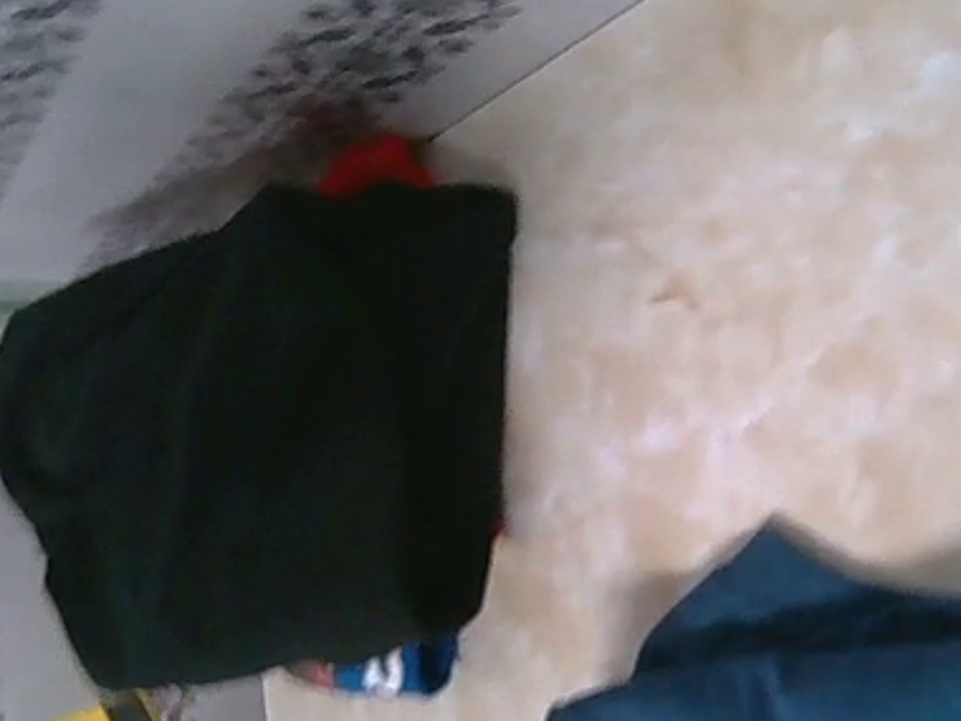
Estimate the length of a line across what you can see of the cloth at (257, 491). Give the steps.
True size ≈ 21.2 cm
Opposite edges: (251, 204), (262, 669)
Size in the image = √((262 − 251)² + (669 − 204)²) = 465 px
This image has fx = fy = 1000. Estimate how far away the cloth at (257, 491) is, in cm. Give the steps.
Depth = focal length × true size / size in the image = 1000 × 21.2 / 465 = 45.6 cm
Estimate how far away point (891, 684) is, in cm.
26.7
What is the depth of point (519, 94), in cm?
44.3
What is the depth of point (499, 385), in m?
0.464
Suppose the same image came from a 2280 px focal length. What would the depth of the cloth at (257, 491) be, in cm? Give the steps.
Depth = focal length × true size / size in the image = 2280 × 21.2 / 465 = 103.9 cm
